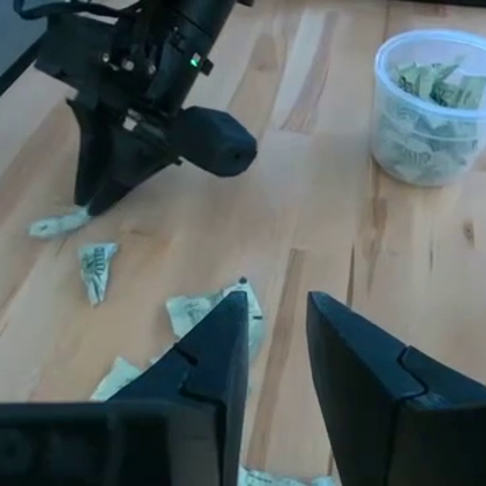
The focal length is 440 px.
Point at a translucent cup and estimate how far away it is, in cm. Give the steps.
Pixel: (425, 157)
Edge pixels: (448, 181), (454, 31)
Apparent size = sqrt((454 - 448)**2 + (181 - 31)**2) = 150 px
Real size ~ 11.5 cm
Distance from the camera = focal length * real size / apparent size = 440 * 11.5 / 150 = 33.7 cm
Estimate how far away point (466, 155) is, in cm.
30.6
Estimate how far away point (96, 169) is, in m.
0.327
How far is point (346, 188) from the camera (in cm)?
35.5
